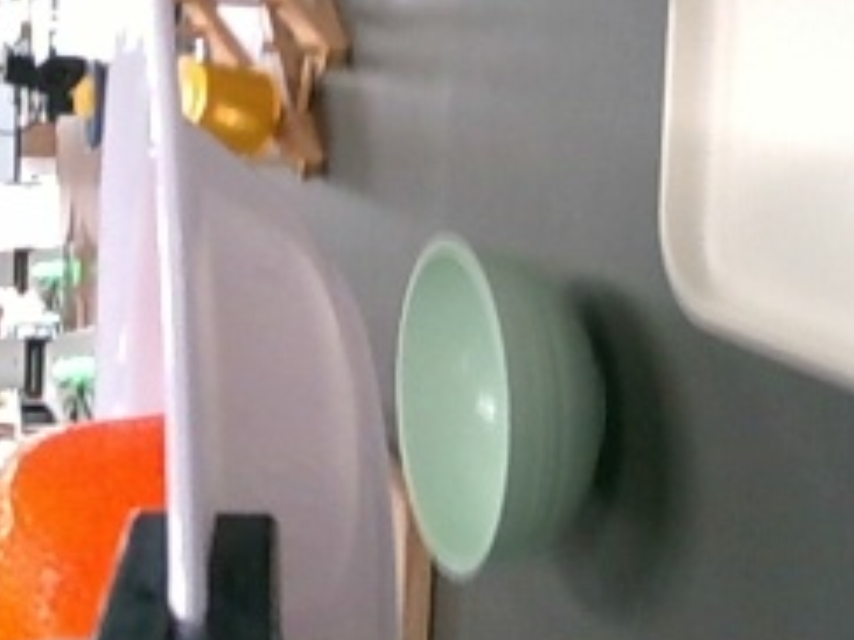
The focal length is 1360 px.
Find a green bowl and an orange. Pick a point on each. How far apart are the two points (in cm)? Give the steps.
Green bowl: at (523, 424), depth ≈ 50.4 cm
Orange: at (71, 487), depth ≈ 21.2 cm
Gap in the image plane ≈ 13.7 cm
Depth gap = 50.4 − 21.2 = 29.2 cm
Distance = √(gap in the image plane² + depth gap²) = √(13.7² + 29.2²) = 32.3 cm
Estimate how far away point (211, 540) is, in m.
0.148
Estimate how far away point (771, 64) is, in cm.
42.7
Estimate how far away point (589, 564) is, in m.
0.551
